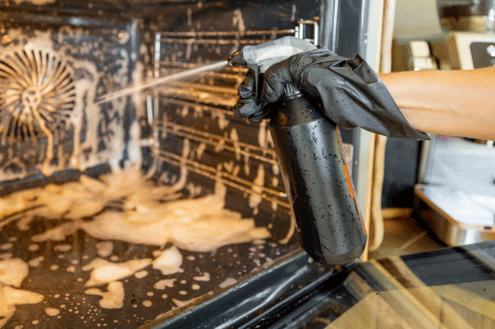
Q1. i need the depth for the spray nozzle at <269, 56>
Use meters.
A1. approx. 0.560 m

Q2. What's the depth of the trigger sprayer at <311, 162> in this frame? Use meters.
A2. approx. 0.522 m

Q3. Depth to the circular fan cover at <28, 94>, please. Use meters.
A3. approx. 0.946 m

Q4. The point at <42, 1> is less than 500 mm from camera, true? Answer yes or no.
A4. no

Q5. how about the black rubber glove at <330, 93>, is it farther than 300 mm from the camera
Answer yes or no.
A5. yes

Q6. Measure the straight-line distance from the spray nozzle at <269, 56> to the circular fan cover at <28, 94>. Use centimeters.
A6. approx. 53.8 cm

